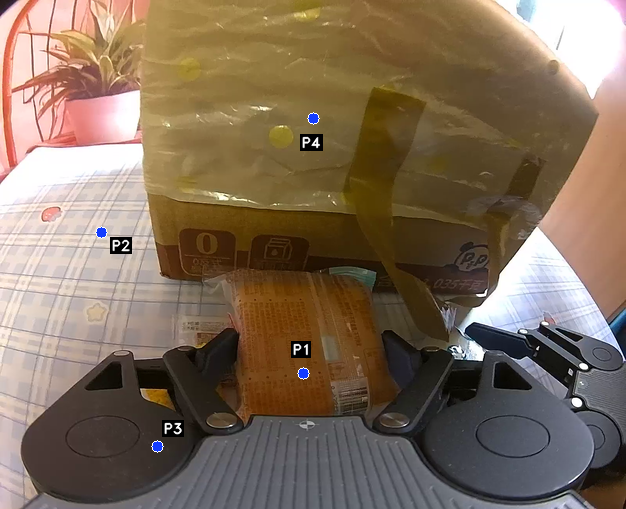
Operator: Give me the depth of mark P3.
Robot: 4.8cm
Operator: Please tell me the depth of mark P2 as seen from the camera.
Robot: 20.4cm
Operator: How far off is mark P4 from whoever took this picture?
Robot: 11.6cm
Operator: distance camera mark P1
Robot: 11.2cm
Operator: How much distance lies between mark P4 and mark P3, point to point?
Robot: 12.8cm
